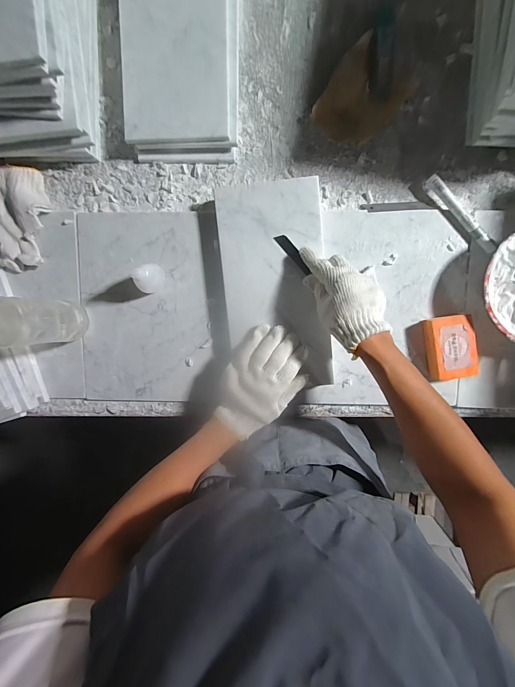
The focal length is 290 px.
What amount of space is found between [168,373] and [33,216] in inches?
12.43

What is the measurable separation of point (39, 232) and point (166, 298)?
224mm

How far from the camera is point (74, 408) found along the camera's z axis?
19.85 inches

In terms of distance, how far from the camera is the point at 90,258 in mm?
466

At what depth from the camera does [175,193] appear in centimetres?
46.2

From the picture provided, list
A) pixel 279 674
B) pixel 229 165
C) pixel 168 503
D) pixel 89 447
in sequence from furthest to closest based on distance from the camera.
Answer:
1. pixel 89 447
2. pixel 229 165
3. pixel 168 503
4. pixel 279 674

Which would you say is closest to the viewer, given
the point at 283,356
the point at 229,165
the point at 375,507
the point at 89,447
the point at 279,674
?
the point at 279,674

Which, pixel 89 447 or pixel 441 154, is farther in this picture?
pixel 89 447

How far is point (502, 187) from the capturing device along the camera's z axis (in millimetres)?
443

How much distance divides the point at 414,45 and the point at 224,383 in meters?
0.576

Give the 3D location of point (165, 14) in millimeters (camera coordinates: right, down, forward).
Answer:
(-130, -463, 406)

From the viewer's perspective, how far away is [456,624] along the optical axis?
16.0 centimetres

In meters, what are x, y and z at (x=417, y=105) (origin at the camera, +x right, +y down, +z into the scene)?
(0.242, -0.361, 0.438)

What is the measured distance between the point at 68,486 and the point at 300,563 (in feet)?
6.419

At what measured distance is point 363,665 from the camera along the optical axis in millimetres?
136

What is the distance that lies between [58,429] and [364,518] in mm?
1842

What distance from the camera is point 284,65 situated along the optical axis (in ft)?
1.455

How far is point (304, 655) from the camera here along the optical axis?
0.141 meters

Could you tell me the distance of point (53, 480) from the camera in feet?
5.227

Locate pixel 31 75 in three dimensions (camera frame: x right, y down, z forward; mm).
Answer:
(-251, -298, 320)

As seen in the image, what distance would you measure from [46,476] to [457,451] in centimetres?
195.9

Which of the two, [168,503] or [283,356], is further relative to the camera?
[283,356]

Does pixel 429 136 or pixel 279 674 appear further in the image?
pixel 429 136
